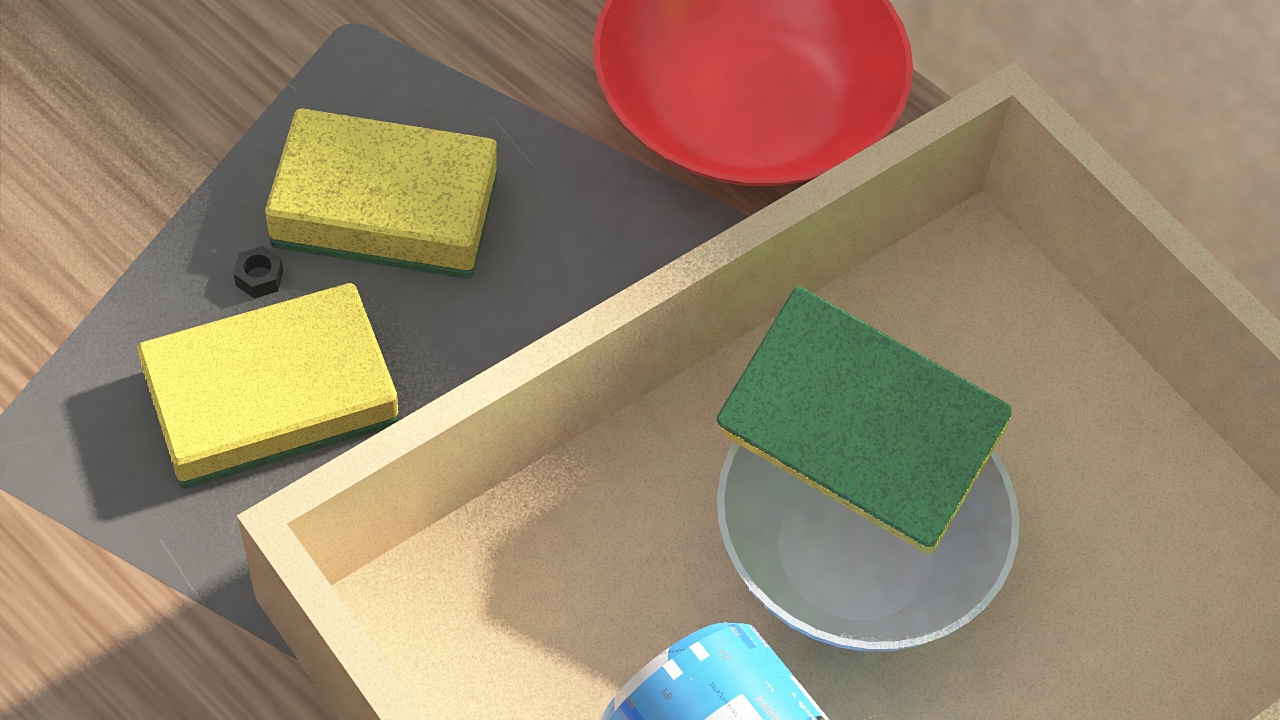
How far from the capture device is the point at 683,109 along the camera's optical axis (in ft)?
3.338

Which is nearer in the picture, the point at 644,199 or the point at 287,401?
the point at 287,401

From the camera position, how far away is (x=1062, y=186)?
945mm

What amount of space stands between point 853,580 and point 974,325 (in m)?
0.145

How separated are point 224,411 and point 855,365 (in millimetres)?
266

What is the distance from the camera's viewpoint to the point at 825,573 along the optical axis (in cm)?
89.0

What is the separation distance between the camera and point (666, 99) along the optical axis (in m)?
1.020

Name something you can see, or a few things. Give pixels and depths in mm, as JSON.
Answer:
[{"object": "nut", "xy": [257, 261], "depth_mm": 958}, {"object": "bowl", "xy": [754, 82], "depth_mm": 1028}]

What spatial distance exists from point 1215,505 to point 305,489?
39.2 cm

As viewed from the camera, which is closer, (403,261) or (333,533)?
(333,533)

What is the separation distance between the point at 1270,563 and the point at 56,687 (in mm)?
507

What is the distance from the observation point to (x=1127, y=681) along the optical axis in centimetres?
87.6

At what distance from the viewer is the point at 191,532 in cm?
89.1

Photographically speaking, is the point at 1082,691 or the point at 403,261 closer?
the point at 1082,691

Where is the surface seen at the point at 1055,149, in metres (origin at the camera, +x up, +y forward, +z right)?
(0.092, 0.936, 0.182)

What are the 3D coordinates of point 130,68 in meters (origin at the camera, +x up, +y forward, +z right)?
(0.139, 1.017, -0.243)

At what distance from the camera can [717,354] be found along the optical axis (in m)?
0.948

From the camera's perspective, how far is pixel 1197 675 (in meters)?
0.880
